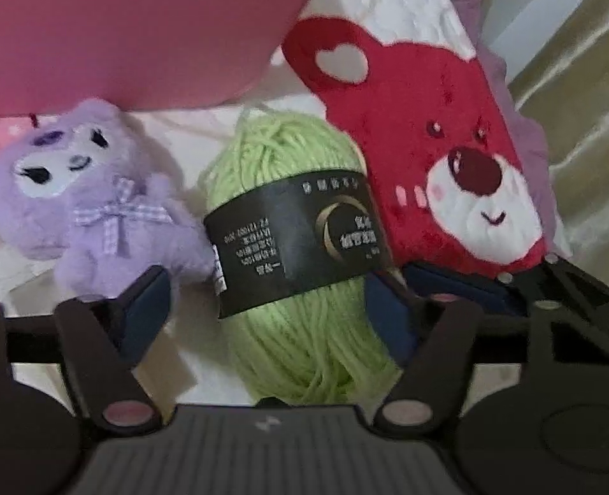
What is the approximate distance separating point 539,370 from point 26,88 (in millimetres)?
221

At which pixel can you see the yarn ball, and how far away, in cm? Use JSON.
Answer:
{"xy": [299, 345], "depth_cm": 17.0}

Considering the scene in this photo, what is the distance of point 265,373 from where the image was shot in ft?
0.583

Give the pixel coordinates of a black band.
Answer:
(299,246)

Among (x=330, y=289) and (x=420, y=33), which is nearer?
(x=330, y=289)

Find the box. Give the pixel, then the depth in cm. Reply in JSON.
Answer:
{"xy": [25, 39], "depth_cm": 15.3}

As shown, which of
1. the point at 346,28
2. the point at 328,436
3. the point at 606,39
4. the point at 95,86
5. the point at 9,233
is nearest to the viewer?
the point at 328,436

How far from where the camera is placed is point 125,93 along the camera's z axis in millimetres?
214

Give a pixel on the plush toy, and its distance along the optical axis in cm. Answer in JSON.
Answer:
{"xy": [82, 199], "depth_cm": 16.7}

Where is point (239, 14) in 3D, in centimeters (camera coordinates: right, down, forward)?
(-2.6, -9.7, 18.1)

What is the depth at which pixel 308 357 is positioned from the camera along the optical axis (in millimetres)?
170

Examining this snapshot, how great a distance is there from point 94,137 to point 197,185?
2.42 inches

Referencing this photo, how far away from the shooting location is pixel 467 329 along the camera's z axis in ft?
0.296

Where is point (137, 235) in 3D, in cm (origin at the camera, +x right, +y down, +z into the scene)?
(-6.2, -0.3, 17.0)

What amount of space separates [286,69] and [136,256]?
16.5cm

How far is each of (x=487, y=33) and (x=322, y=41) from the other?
0.719 m

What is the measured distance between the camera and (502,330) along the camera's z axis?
0.298ft

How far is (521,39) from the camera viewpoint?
2.673 ft

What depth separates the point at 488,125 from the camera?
0.338 metres

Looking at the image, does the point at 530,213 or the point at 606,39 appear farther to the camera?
the point at 606,39

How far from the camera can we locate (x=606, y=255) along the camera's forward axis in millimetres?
579
